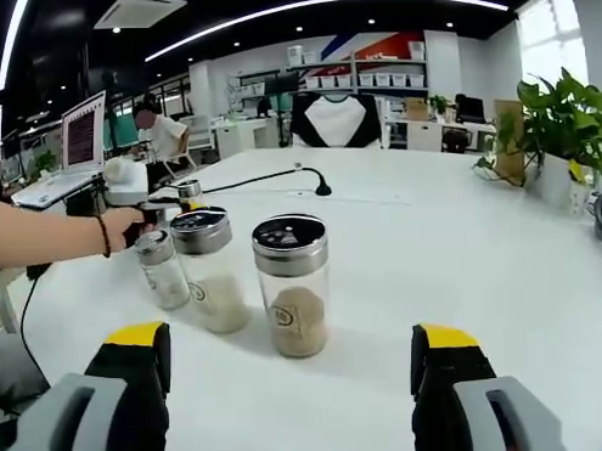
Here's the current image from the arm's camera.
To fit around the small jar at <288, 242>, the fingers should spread 4.8 cm.
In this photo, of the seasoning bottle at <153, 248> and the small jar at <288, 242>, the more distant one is the seasoning bottle.
